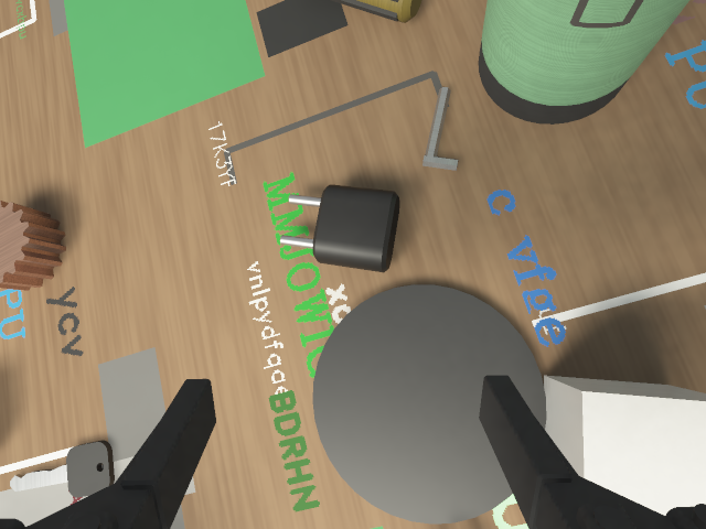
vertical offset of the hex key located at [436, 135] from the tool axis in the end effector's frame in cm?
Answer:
The hex key located at [436, 135] is 5.8 cm up.
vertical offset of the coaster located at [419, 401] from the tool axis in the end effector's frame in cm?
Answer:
The coaster located at [419, 401] is 4.4 cm down.
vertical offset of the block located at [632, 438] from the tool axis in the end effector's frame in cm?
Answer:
The block located at [632, 438] is 2.1 cm down.
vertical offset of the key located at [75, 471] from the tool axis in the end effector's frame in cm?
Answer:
The key located at [75, 471] is 9.2 cm down.
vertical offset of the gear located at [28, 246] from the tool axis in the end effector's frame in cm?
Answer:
The gear located at [28, 246] is 0.6 cm up.
